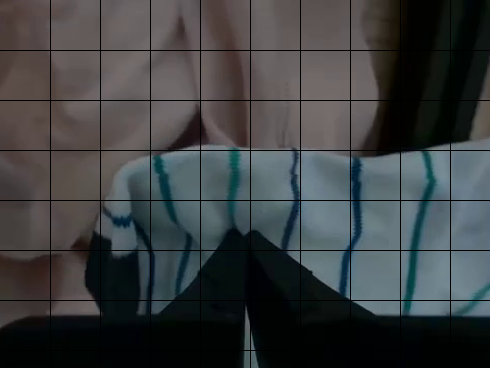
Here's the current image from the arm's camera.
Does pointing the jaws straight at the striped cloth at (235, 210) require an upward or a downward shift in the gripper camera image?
up
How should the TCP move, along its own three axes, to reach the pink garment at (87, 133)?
5.3cm left; 3.3cm up; 1.6cm forward
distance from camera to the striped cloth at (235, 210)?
approximately 10.6cm
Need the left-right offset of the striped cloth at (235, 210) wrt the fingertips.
0.3cm left
